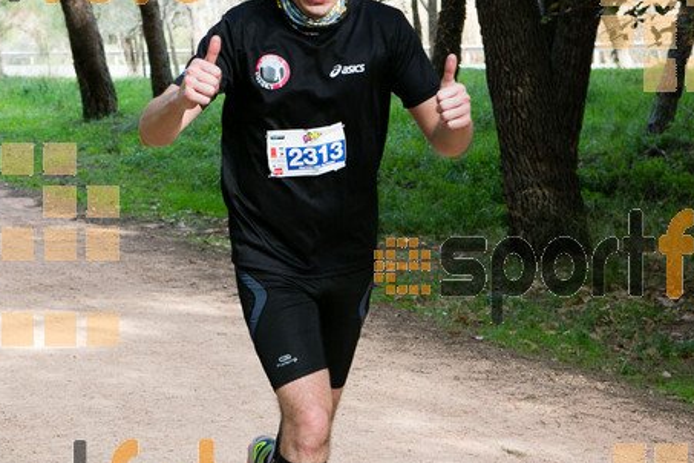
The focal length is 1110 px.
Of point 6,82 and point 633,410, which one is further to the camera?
point 6,82

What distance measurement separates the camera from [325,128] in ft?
12.0

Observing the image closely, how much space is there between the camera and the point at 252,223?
3.76 metres

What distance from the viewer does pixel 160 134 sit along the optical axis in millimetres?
3582

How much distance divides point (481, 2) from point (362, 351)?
147 inches

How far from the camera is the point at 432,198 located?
13.4 metres

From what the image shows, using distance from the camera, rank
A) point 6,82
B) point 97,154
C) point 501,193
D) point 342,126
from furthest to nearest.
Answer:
point 6,82 → point 97,154 → point 501,193 → point 342,126

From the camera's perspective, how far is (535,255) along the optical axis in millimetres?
10256

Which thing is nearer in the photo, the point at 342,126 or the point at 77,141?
the point at 342,126

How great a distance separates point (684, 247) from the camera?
10.3 m

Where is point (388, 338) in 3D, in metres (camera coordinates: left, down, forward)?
(-0.32, 0.82, 8.55)

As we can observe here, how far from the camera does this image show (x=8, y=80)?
40.1 m

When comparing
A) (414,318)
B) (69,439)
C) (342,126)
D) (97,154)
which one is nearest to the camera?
(342,126)

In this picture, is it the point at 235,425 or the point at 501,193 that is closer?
the point at 235,425

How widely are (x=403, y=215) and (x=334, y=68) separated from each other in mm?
8781

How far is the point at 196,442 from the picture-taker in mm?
5957

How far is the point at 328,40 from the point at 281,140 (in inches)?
14.3

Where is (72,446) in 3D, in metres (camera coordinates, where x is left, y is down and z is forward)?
(1.47, 1.15, 5.84)

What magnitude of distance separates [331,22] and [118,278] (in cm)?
702

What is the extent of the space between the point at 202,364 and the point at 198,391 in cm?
65

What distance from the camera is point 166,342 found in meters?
8.09

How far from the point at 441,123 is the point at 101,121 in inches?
778

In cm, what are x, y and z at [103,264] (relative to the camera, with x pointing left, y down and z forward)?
(242, 33, 1090)
